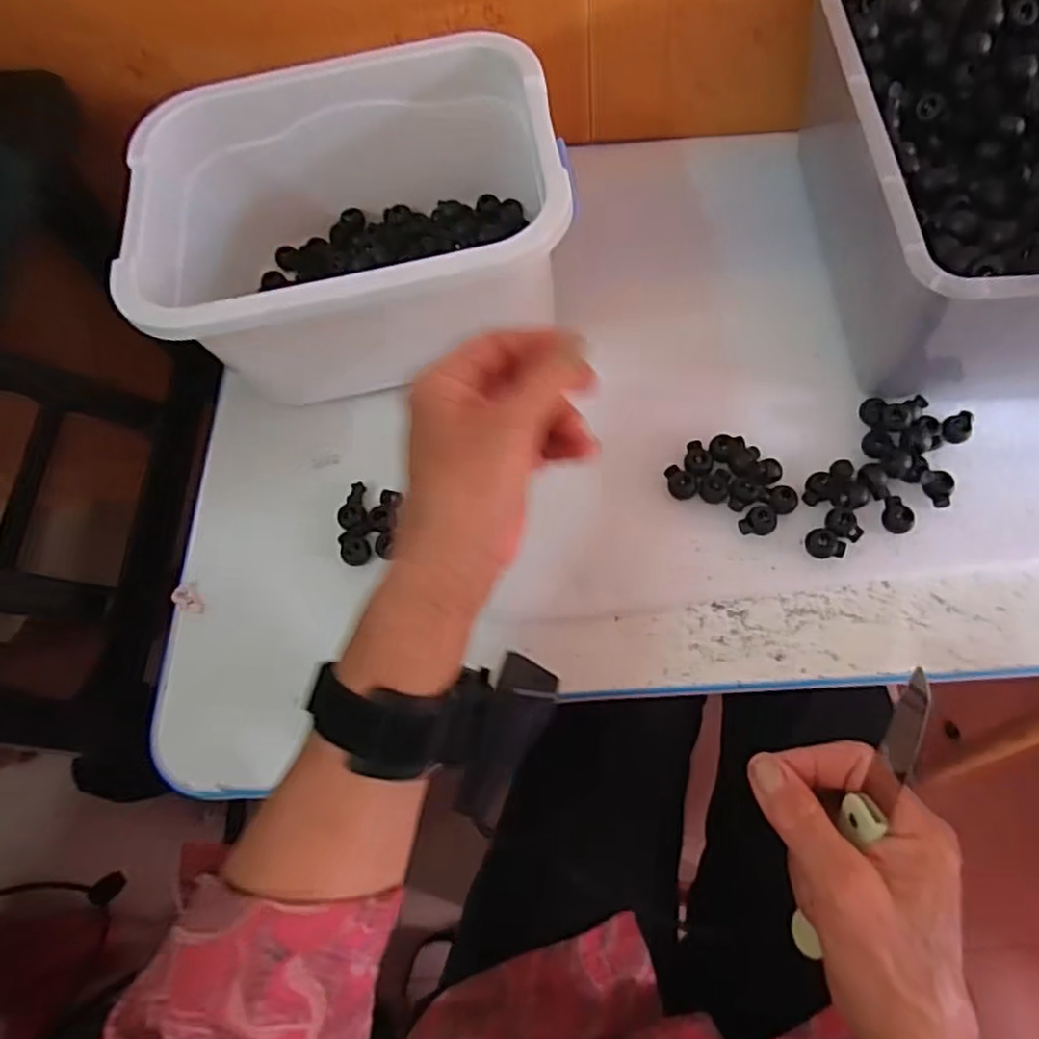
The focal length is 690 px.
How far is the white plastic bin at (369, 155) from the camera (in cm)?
44.6
